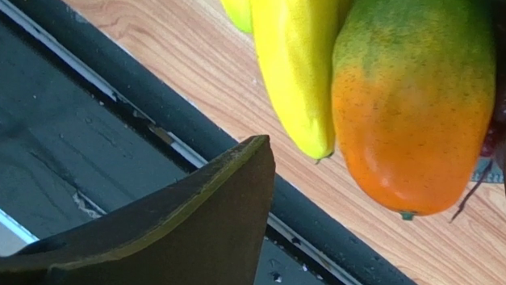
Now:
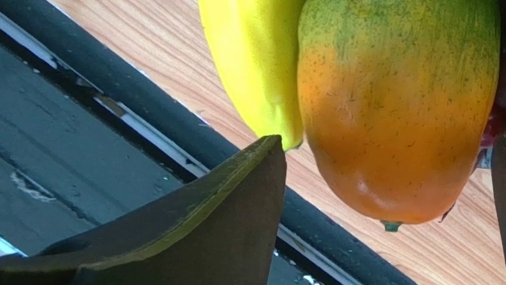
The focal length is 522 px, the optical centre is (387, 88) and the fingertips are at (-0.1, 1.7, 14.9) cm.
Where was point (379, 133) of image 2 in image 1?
[396, 134]
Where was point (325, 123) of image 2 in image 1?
[354, 128]
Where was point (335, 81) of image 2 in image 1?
[362, 94]
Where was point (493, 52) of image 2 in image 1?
[489, 73]
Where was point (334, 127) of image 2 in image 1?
[361, 131]
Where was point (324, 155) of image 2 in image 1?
[352, 154]
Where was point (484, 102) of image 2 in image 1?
[482, 114]
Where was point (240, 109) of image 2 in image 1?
[284, 124]
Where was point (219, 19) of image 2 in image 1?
[270, 49]
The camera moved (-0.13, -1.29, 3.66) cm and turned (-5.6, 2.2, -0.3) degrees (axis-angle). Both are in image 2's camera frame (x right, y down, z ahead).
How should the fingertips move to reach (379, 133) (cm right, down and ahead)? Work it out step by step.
Same point in image 1: (396, 134)
Lens distortion: small
Corrected for the turn = (396, 134) rotated by (5.6, -2.2, 0.3) degrees = (376, 83)
Shift in y = 83 - 133 = -50 px
Pixels from centre = 83 - 88 = -5 px
Depth = (focal length * move down - pixels from centre * move ahead) / shift = (522 * (-1.29) - (-5) * 3.66) / (-50) = (-673.38 - (-18.3)) / (-50) = -655.08 / (-50) = 13.1 cm
Right of the camera = (x - centre x) * depth / focal length = (379 - 387) * 13.1 / 522 = -0.2 cm
Down from the camera = (y - centre y) * depth / focal length = (133 - 88) * 13.1 / 522 = 1.1 cm
Offset = (right, down, depth) - fingertips = (-0.2, 1.1, 13.1) - (-0.1, 1.7, 14.9) = (-0.1, -0.6, -1.8) cm
Between the fingers? maybe
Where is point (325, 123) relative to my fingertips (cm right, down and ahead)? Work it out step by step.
Same point in image 1: (354, 128)
Lens distortion: small
Corrected for the turn = (354, 128) rotated by (5.6, -2.2, 0.3) degrees = (334, 77)
Shift in y = 77 - 123 = -46 px
Pixels from centre = 77 - 88 = -11 px
Depth = (focal length * move down - pixels from centre * move ahead) / shift = (522 * (-1.29) - (-11) * 3.66) / (-46) = (-673.38 - (-40.26)) / (-46) = -633.12 / (-46) = 13.8 cm
Right of the camera = (x - centre x) * depth / focal length = (325 - 387) * 13.8 / 522 = -1.6 cm
Down from the camera = (y - centre y) * depth / focal length = (123 - 88) * 13.8 / 522 = 0.9 cm
Offset = (right, down, depth) - fingertips = (-1.6, 0.9, 13.8) - (-0.1, 1.7, 14.9) = (-1.5, -0.8, -1.1) cm
Between the fingers? maybe
